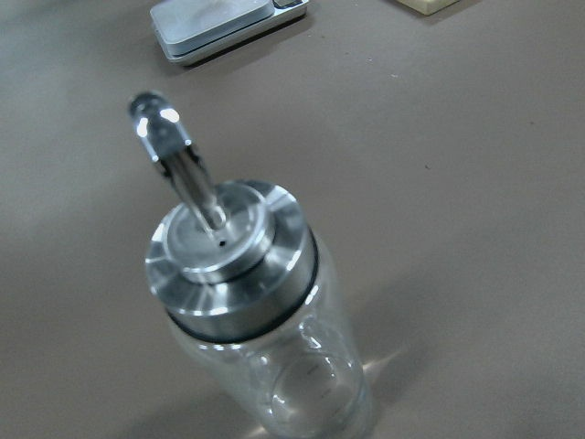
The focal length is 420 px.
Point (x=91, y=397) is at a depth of 11.2 in.
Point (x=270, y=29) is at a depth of 21.8 in.
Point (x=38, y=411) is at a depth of 11.4 in.
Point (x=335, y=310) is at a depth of 6.2 in.
